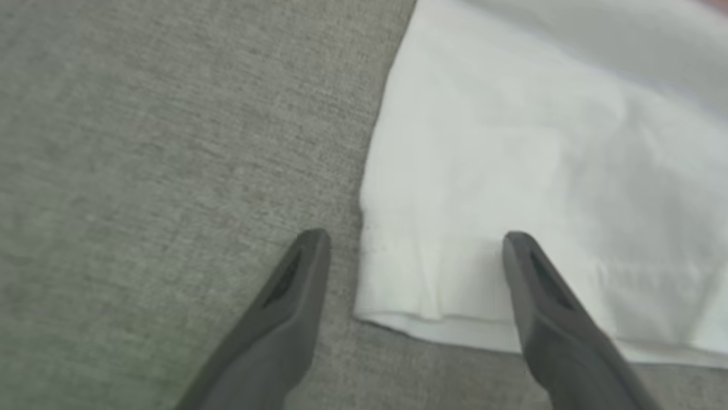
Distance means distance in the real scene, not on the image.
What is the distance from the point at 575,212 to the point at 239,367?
84 mm

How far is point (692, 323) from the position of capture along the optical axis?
0.086m

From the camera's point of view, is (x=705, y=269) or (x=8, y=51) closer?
(x=705, y=269)

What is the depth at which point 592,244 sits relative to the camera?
10.6cm

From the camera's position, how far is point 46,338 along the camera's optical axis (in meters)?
0.090

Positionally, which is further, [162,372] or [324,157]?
[324,157]

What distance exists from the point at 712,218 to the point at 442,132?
0.065m

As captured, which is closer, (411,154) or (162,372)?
(162,372)

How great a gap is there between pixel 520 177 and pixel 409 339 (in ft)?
0.162

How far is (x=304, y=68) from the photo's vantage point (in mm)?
119

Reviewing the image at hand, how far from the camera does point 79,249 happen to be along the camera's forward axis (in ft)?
0.316

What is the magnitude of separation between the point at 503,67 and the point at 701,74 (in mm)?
49

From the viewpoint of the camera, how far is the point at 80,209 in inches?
3.90

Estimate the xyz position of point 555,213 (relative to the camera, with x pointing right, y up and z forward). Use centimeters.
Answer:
(4.8, -0.2, 11.1)

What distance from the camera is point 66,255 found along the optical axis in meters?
0.095

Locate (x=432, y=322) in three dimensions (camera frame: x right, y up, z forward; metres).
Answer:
(0.014, -0.025, 0.096)

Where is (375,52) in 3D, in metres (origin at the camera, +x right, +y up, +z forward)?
(0.003, 0.040, 0.125)

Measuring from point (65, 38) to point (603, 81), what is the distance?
133mm

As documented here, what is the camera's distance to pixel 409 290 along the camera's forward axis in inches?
3.76

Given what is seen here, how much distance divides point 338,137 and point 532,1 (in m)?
0.065

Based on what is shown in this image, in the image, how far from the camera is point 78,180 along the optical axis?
101 millimetres
